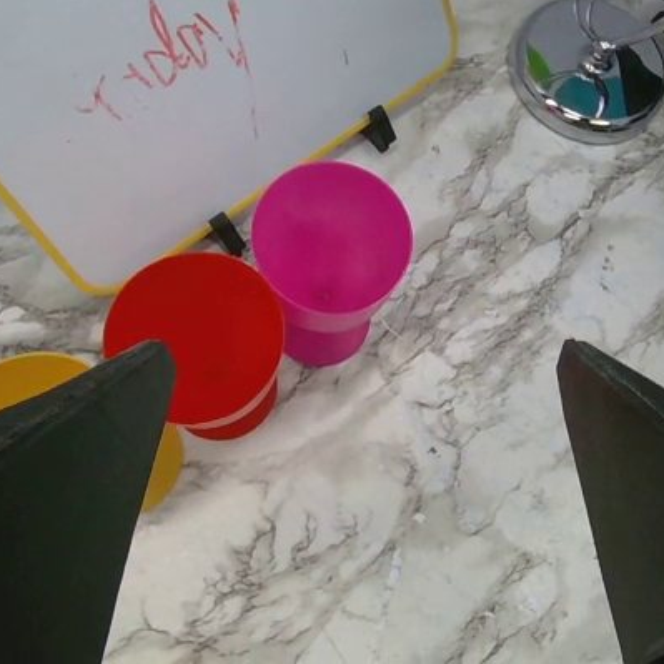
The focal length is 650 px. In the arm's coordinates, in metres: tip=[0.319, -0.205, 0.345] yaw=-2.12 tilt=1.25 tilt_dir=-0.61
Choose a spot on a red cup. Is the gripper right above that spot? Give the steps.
Red cup: at (207, 305)
Spot straight below the gripper: (310, 472)
Gap right in the picture ≈ -0.062 m
Gap up in the picture ≈ 0.075 m
Picture right, in the arm's axes = (cos(yaw), sin(yaw)) = (cos(-2.12), sin(-2.12)) = (-0.522, -0.853)
Picture up, in the arm's axes = (-sin(yaw), cos(yaw)) = (0.853, -0.522)
Move = gap right × picture right + gap up × picture up = -0.062 × (-0.522, -0.853) + 0.075 × (0.853, -0.522) = (0.096, 0.014) m
New position = tip + move = (0.319, -0.205) + (0.096, 0.014) = (0.415, -0.191) m
Distance to move = √(0.096² + 0.014²) = 0.097 m
Lined up (within 0.02 m)? 0.097 ≥ 0.02, so no
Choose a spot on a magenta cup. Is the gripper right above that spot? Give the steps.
Magenta cup: at (332, 227)
Spot straight below the gripper: (310, 472)
Gap right in the picture ≈ 0.004 m
Gap up in the picture ≈ 0.136 m
Picture right, in the arm's axes = (cos(yaw), sin(yaw)) = (cos(-2.12), sin(-2.12)) = (-0.522, -0.853)
Picture up, in the arm's axes = (-sin(yaw), cos(yaw)) = (0.853, -0.522)
Move = gap right × picture right + gap up × picture up = 0.004 × (-0.522, -0.853) + 0.136 × (0.853, -0.522) = (0.114, -0.074) m
New position = tip + move = (0.319, -0.205) + (0.114, -0.074) = (0.433, -0.279) m
Distance to move = √(0.114² + (-0.074)²) = 0.136 m
Lined up (within 0.02 m)? 0.136 ≥ 0.02, so no
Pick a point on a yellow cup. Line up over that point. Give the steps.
Yellow cup: at (14, 380)
Spot straight below the gripper: (310, 472)
Gap right in the picture ≈ -0.140 m
Gap up in the picture ≈ 0.026 m
Picture right, in the arm's axes = (cos(yaw), sin(yaw)) = (cos(-2.12), sin(-2.12)) = (-0.522, -0.853)
Picture up, in the arm's axes = (-sin(yaw), cos(yaw)) = (0.853, -0.522)
Move = gap right × picture right + gap up × picture up = -0.140 × (-0.522, -0.853) + 0.026 × (0.853, -0.522) = (0.095, 0.106) m
New position = tip + move = (0.319, -0.205) + (0.095, 0.106) = (0.414, -0.099) m
Distance to move = √(0.095² + 0.106²) = 0.142 m
Lined up before moving (within 0.02 m)? 0.142 ≥ 0.02, so no
